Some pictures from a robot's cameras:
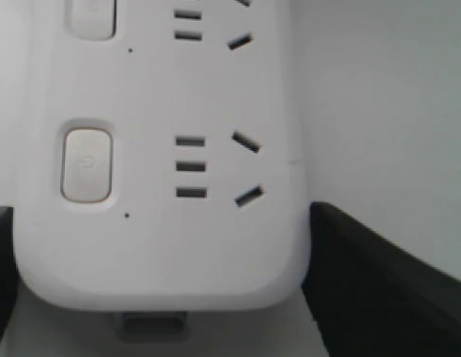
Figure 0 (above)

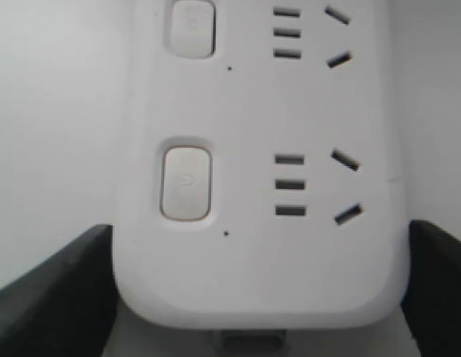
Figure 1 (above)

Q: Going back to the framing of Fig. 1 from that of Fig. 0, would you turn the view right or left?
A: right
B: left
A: B: left
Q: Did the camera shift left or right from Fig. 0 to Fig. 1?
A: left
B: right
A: A: left
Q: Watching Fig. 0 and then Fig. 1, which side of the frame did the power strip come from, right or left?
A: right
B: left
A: B: left
